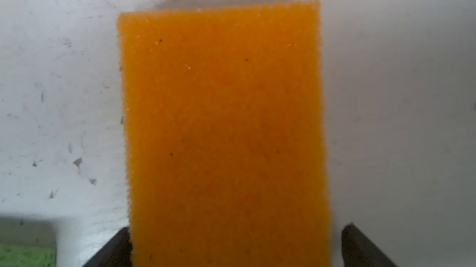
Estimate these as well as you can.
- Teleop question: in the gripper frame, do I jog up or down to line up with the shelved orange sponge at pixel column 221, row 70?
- up
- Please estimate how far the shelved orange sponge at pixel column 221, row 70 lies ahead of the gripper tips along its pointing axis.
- 1.6 cm
